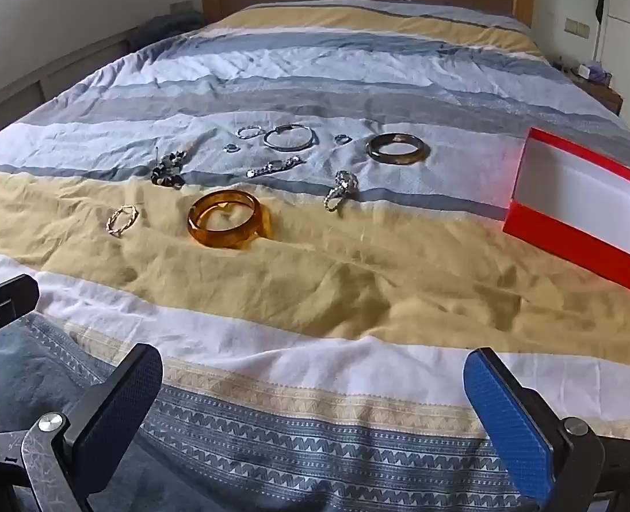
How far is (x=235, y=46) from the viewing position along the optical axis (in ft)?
3.562

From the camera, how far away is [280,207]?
0.353m

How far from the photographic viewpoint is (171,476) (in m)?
0.167

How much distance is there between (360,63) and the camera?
32.02 inches

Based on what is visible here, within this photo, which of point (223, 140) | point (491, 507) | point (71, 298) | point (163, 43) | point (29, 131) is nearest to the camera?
point (491, 507)

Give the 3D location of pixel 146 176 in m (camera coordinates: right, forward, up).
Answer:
(-0.219, 0.417, 0.102)

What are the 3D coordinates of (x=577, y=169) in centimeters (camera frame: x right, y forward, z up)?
(36.9, 38.6, 11.8)

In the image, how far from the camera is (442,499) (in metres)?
0.156

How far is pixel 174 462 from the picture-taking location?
173 millimetres

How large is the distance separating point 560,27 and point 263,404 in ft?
7.467

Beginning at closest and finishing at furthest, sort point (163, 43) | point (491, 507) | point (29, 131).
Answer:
1. point (491, 507)
2. point (29, 131)
3. point (163, 43)

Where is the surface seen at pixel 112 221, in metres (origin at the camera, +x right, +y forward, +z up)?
(-0.224, 0.346, 0.037)

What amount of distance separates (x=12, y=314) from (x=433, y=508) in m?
0.240

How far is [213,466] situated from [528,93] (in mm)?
928

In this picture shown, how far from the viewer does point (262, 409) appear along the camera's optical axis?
200 mm

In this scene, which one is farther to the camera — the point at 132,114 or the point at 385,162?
the point at 132,114

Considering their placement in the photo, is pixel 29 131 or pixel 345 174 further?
pixel 29 131

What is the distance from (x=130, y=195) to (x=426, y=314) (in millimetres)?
352

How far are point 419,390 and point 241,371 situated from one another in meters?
0.112

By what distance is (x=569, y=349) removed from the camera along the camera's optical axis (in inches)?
8.47

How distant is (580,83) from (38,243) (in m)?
2.066

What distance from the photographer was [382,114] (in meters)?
0.527

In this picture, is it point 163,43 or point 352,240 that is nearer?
point 352,240
